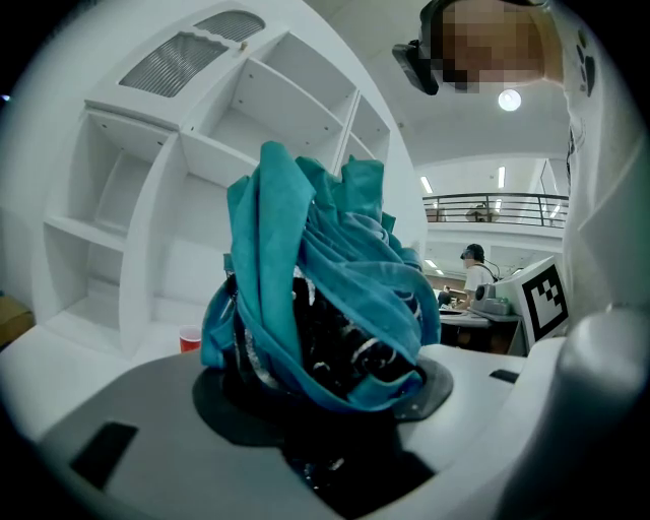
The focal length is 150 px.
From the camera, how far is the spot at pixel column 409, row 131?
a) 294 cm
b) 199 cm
a
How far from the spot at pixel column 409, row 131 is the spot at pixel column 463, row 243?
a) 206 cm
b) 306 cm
b
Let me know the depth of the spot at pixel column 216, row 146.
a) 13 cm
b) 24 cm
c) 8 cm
b
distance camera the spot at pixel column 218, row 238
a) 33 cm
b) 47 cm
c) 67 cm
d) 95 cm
b
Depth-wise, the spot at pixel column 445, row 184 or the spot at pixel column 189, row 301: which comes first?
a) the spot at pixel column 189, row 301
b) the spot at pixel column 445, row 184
a
